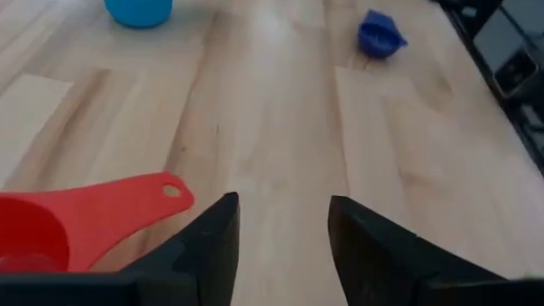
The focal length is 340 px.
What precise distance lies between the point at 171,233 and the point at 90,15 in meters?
0.265

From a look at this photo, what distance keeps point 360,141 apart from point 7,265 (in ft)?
0.872

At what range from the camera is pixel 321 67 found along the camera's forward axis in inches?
14.56

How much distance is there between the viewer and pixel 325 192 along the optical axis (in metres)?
0.261

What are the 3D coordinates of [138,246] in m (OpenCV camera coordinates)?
(-0.081, 0.057, 0.202)

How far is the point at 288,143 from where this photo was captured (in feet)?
0.940

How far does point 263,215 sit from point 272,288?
1.98 inches

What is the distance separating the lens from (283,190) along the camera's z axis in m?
0.253

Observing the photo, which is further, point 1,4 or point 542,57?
point 542,57

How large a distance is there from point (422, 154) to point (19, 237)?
308mm

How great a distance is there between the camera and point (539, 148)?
0.353 metres

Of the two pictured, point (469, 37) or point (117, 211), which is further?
point (469, 37)

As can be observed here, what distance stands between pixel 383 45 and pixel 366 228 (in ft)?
1.179

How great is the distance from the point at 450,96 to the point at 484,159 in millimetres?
91

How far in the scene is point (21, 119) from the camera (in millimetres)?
241

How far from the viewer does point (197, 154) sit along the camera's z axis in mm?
257

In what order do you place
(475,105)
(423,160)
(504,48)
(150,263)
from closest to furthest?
(150,263), (423,160), (475,105), (504,48)

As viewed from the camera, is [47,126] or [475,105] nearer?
[47,126]

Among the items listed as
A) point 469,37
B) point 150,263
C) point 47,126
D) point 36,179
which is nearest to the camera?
point 150,263

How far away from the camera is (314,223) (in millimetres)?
241

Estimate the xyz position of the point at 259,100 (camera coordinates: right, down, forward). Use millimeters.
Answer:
(-12, -49, 313)

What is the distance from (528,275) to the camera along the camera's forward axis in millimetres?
254

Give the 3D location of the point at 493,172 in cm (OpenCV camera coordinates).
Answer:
(20.5, 1.8, 32.1)
